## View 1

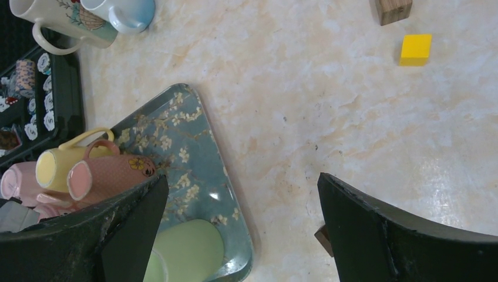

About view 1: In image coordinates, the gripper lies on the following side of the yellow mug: right.
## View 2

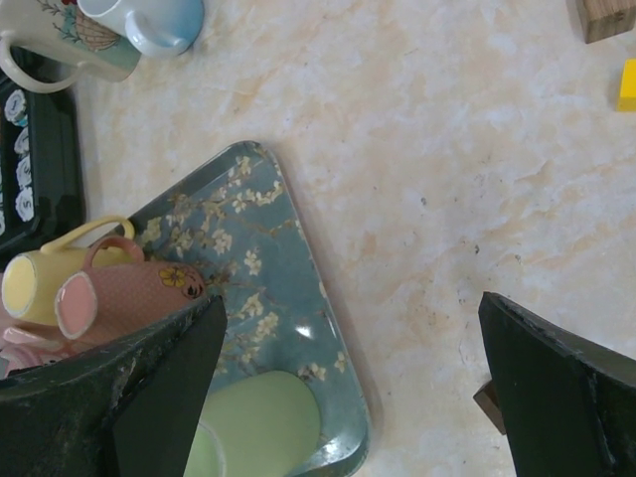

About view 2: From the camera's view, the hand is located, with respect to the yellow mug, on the right.
